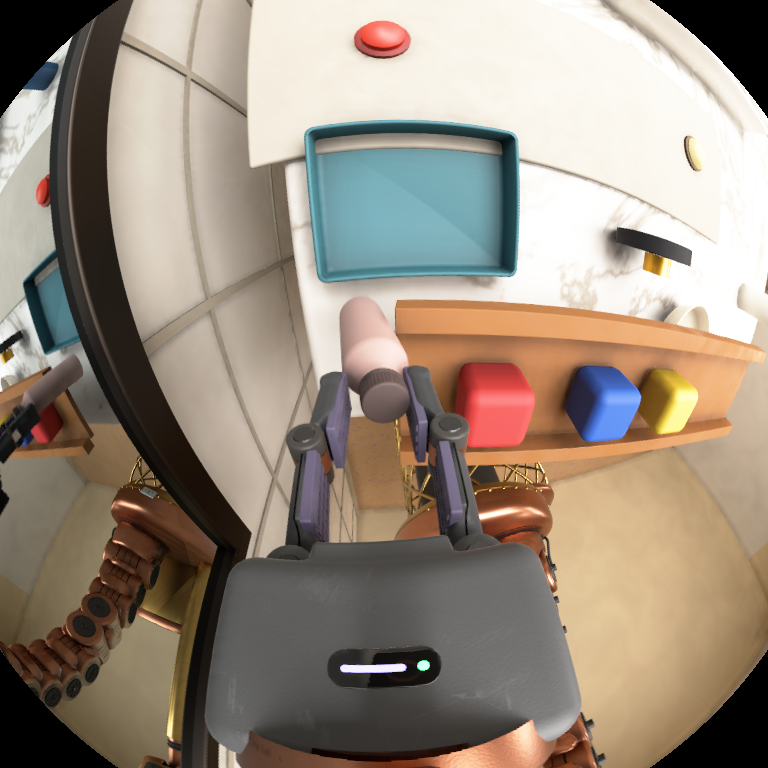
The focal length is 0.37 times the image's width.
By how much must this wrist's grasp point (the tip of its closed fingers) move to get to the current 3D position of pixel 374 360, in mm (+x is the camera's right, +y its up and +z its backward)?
(-1, 21, 2)

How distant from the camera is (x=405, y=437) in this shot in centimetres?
25.8

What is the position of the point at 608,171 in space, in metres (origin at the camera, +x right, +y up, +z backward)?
(0.253, 0.239, -0.178)

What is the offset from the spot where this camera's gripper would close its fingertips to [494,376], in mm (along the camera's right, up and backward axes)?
(81, 16, -52)

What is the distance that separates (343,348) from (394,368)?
36 mm

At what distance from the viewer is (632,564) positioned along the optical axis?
1193mm

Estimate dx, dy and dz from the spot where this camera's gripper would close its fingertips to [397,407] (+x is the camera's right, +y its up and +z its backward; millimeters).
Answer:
(9, 0, 13)

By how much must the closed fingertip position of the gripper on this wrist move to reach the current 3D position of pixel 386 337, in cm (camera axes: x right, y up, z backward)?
(0.5, 3.4, -0.7)

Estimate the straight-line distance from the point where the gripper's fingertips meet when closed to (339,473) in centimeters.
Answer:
141.0

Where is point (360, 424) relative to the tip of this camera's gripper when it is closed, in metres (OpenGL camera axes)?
(-0.126, -0.213, -1.405)

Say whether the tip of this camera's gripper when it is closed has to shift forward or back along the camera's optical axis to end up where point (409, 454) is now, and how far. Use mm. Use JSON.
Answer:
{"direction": "forward", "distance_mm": 107}

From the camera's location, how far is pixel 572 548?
4.850ft

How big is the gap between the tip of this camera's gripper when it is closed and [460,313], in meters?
0.08

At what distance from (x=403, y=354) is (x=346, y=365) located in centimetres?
3.0

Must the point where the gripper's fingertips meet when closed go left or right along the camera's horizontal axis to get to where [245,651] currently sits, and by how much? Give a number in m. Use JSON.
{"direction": "left", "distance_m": 0.022}

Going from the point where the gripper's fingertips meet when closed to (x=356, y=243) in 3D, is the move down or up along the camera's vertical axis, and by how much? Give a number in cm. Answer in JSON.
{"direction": "up", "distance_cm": 13.9}

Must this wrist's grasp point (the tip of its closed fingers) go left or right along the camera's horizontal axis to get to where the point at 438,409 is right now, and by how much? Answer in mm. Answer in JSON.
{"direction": "right", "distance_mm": 25}

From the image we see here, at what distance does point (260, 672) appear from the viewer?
27mm

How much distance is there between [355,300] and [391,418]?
0.392 ft

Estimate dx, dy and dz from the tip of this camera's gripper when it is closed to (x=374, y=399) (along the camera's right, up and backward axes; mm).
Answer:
(-1, 4, 17)
